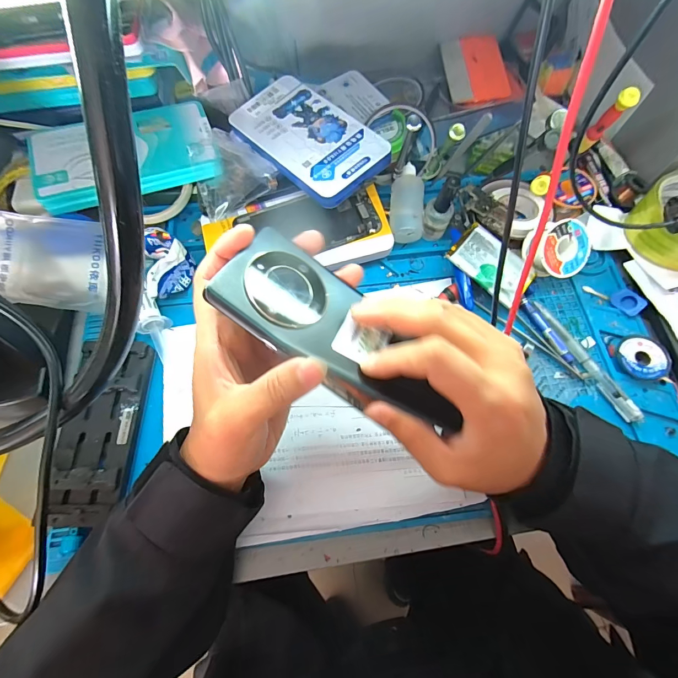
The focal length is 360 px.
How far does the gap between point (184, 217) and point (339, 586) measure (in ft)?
3.119

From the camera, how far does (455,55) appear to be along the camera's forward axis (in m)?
0.465

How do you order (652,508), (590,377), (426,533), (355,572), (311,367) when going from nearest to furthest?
(311,367), (652,508), (426,533), (590,377), (355,572)

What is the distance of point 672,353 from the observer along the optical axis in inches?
13.12

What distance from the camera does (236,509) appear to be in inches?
8.62

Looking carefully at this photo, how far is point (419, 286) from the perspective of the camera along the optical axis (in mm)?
363

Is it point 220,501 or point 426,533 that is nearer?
point 220,501

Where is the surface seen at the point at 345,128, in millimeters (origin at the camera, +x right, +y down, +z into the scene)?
(6, -216, 366)

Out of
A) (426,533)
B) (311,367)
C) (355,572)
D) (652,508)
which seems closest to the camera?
(311,367)

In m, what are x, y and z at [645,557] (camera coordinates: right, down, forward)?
(0.188, 0.134, 0.219)

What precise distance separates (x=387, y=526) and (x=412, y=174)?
342 millimetres

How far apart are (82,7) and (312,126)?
27.6 centimetres

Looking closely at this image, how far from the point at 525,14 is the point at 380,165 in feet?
1.068

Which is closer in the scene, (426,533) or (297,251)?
(297,251)

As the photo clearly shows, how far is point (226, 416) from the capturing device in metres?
0.183

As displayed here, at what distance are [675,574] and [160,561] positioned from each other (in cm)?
31.5

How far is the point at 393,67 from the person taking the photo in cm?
48.0

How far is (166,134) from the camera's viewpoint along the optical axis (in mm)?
390

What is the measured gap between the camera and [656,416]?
1.064ft

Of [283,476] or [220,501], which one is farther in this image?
[283,476]

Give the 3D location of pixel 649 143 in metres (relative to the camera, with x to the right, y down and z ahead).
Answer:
(0.321, -0.202, 0.369)

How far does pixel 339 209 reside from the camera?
1.225 feet
